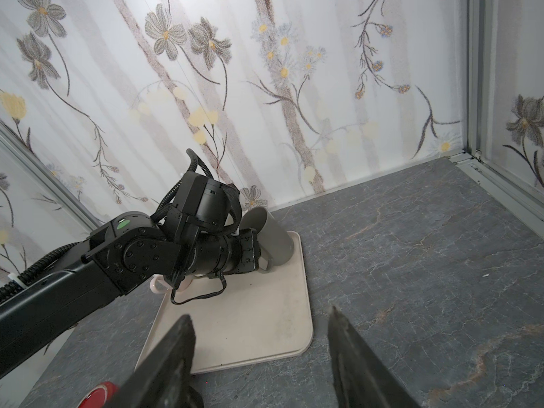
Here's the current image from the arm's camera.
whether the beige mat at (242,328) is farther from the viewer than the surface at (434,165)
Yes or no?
no

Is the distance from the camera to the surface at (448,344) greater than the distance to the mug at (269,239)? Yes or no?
no

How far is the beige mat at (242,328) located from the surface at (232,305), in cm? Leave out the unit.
6.4

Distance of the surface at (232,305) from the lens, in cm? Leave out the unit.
50.7

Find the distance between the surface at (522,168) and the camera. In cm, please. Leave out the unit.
47.3

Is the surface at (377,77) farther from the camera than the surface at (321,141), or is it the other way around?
surface at (321,141)

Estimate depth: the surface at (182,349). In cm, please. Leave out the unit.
7.9

